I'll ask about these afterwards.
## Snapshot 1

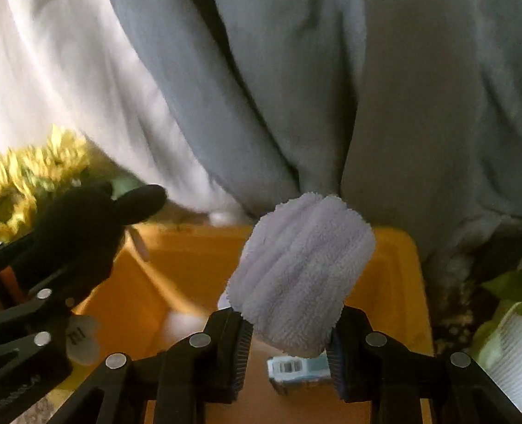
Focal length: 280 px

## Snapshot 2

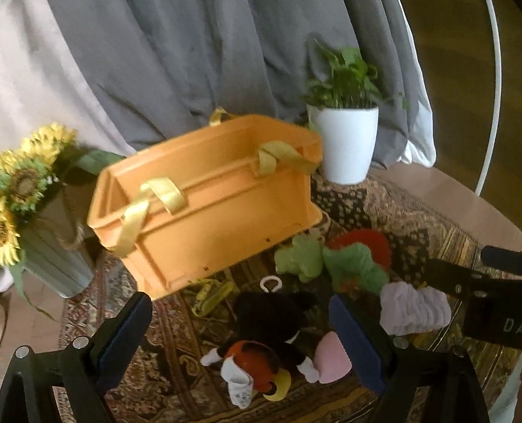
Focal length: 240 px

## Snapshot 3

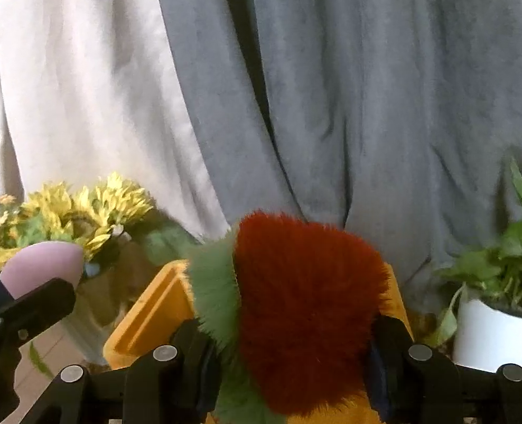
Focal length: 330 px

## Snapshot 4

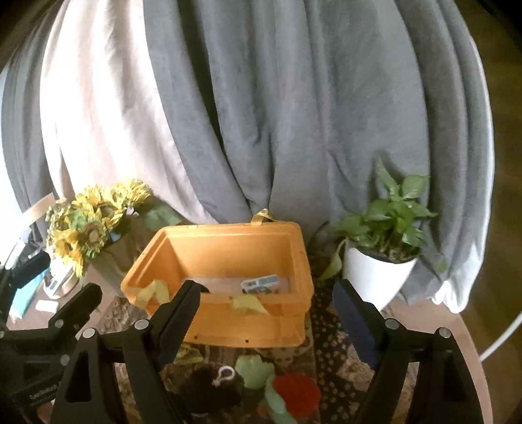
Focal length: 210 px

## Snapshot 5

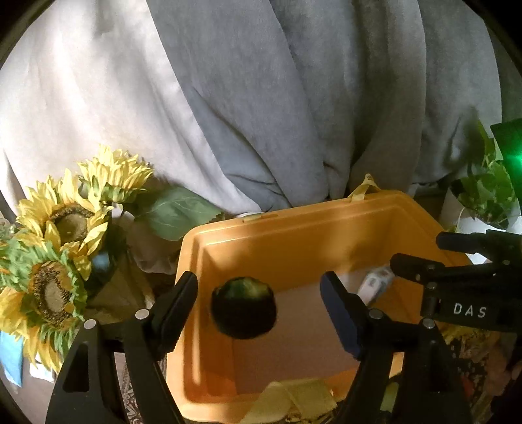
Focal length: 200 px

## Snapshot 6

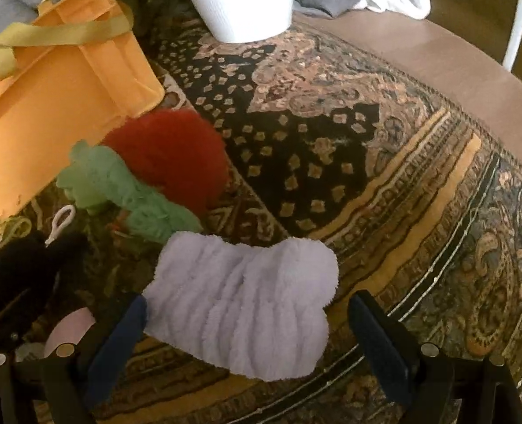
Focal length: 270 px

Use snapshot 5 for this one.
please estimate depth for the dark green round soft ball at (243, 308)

Depth: 15.7 cm.

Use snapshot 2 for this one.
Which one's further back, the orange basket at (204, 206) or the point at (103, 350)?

The orange basket at (204, 206) is further.

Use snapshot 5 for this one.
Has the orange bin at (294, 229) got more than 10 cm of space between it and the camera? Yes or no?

Yes

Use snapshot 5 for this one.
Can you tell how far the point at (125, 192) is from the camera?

Roughly 15.7 cm.

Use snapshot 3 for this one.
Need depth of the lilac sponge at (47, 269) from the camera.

Roughly 13.3 cm.

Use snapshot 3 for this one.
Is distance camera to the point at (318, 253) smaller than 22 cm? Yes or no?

Yes

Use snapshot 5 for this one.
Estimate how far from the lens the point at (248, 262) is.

I'd estimate 24.5 cm.

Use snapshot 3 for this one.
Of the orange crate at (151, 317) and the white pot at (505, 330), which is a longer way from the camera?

The orange crate, I'd say.

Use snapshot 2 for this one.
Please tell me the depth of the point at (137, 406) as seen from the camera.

Its depth is about 16.3 cm.

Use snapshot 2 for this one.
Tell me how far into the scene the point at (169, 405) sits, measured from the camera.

16.9 cm.

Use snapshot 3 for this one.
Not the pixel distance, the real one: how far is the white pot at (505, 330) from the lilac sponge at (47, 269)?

It's about 37.5 cm.

